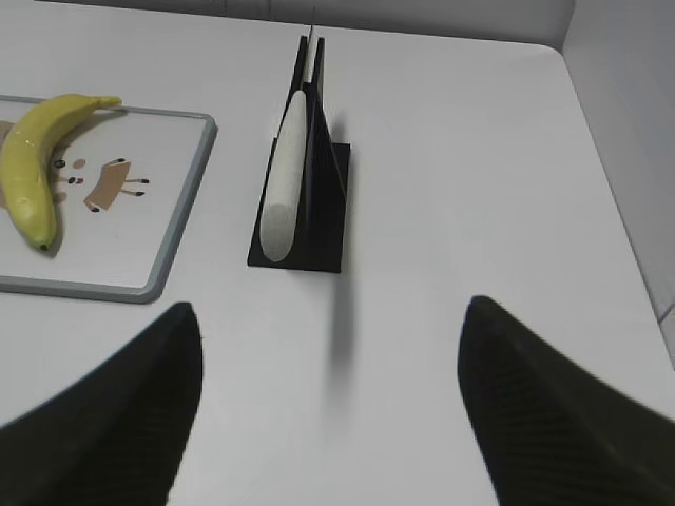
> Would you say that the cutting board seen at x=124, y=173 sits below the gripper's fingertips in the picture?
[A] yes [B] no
B
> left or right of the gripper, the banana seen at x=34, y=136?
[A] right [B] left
B
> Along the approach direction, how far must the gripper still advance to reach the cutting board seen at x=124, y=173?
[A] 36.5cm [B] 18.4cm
A
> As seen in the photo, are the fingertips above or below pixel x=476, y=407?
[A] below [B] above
B
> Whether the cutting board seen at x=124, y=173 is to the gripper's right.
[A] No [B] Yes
A
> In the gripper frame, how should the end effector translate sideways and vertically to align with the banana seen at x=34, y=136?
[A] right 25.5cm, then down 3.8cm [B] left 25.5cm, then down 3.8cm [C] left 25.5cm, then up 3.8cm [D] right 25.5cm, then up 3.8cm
B
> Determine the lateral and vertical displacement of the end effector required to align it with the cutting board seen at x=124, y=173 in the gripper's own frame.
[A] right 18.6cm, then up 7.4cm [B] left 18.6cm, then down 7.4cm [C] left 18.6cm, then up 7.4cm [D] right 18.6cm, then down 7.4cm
B
